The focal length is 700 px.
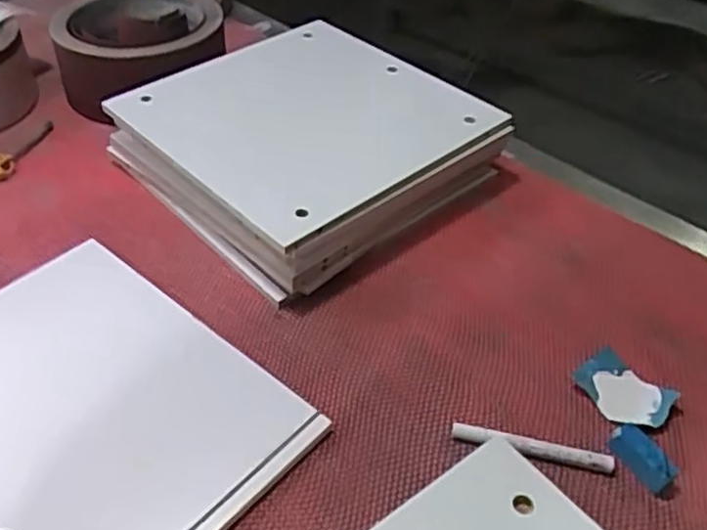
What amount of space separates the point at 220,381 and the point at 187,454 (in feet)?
0.31

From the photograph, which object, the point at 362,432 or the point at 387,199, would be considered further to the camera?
the point at 387,199

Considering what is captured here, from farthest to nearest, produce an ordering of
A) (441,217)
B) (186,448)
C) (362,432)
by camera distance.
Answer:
(441,217) > (186,448) > (362,432)

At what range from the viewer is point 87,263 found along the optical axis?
841 mm

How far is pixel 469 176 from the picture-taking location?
3.337 feet

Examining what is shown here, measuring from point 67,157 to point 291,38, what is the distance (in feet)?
1.33

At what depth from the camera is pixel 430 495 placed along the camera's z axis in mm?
529

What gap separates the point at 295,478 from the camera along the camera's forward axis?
64.6 centimetres

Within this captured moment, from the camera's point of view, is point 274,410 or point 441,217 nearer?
point 274,410

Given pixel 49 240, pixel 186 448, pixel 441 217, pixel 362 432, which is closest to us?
pixel 362 432

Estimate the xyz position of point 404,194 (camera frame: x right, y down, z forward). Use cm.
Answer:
(6.2, -8.8, 87.7)

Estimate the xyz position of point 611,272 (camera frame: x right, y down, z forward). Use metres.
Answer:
(0.318, 0.009, 0.893)

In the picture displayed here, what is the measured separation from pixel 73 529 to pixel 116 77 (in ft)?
2.06

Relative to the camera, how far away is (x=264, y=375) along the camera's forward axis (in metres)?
0.72

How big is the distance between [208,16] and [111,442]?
2.181 feet

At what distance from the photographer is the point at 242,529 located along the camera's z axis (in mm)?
610

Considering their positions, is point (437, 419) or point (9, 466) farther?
point (9, 466)

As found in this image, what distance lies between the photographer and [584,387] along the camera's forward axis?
2.481 feet

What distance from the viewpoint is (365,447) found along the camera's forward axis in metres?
0.67

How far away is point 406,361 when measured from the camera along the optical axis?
75.5cm

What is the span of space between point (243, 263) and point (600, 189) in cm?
59.6

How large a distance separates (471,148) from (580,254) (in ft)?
0.63

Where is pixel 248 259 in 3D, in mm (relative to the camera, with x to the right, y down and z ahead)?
(-124, -6, 824)
